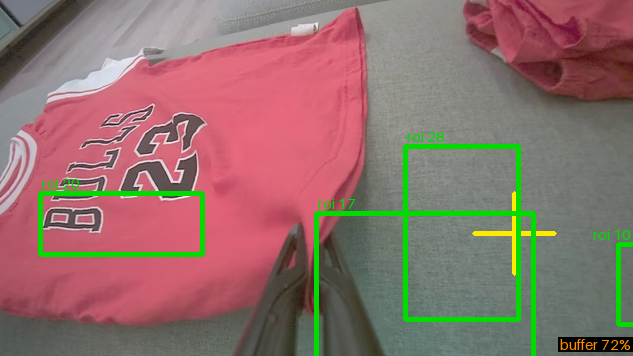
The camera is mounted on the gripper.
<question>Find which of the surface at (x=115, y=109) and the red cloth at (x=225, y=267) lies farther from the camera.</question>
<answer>the surface at (x=115, y=109)</answer>
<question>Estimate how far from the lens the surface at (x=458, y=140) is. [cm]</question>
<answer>21 centimetres</answer>
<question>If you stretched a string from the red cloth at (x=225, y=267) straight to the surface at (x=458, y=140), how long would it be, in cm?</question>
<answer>18 centimetres</answer>
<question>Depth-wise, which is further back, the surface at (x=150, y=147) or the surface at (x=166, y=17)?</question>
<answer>the surface at (x=166, y=17)</answer>
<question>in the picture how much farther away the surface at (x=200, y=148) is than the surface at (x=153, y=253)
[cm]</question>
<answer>5 centimetres</answer>
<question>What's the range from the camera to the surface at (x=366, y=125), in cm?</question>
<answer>23 centimetres</answer>
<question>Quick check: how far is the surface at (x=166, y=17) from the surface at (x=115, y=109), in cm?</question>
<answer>170 centimetres</answer>
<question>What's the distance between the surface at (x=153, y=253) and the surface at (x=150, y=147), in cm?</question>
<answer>12 centimetres</answer>
